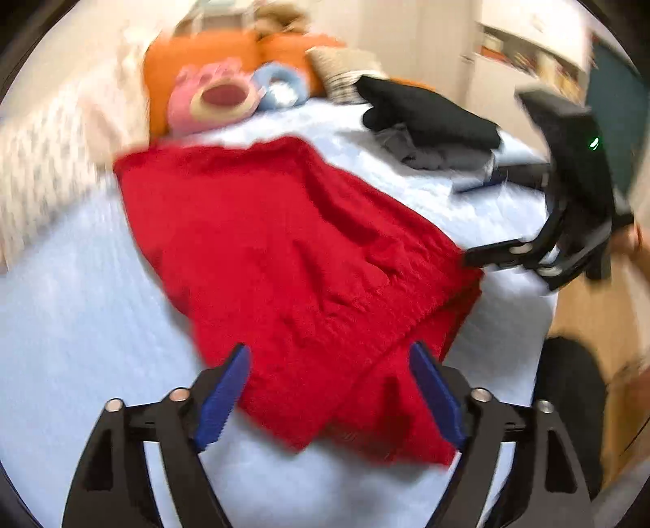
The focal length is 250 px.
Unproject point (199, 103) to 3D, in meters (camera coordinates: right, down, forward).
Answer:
(-0.401, -0.556, 0.564)

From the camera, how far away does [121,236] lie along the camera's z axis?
1.034 feet

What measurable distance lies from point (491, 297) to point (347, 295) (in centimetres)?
18.1

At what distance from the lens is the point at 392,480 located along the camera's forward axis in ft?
0.43

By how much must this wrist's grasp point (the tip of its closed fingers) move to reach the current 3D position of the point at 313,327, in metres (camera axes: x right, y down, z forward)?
(-0.009, -0.002, 0.039)

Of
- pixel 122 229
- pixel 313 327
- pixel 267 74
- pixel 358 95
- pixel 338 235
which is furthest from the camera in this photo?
pixel 267 74

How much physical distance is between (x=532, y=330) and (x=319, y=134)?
0.59 meters

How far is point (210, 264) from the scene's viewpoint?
223mm

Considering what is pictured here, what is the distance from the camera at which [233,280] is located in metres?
0.21

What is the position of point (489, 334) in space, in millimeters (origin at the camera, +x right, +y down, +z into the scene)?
(164, 55, 210)

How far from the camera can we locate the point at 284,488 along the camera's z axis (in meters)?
0.13

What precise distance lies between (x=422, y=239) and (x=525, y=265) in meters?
0.11

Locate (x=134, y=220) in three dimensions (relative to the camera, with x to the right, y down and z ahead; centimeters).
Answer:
(-30.0, -9.3, 29.8)

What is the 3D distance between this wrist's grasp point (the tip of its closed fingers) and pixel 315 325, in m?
0.04

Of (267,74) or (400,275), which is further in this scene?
(267,74)

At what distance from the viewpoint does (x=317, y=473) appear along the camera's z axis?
5.42 inches

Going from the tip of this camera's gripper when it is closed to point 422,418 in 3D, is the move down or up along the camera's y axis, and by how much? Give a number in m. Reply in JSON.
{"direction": "down", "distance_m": 0.050}

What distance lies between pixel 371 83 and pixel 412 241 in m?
0.41

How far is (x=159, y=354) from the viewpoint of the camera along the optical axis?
0.19 m

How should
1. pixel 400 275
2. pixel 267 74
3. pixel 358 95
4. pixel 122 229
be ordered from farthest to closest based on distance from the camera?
pixel 267 74
pixel 358 95
pixel 122 229
pixel 400 275

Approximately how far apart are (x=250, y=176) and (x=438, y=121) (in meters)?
0.34

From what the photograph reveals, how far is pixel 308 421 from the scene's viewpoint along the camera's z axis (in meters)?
0.13

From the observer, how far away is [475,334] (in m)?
0.21

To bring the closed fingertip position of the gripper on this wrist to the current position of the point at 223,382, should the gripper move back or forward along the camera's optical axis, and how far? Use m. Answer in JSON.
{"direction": "back", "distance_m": 0.050}

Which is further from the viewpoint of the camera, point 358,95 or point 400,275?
point 358,95

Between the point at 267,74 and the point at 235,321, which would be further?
the point at 267,74

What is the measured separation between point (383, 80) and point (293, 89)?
0.69 meters
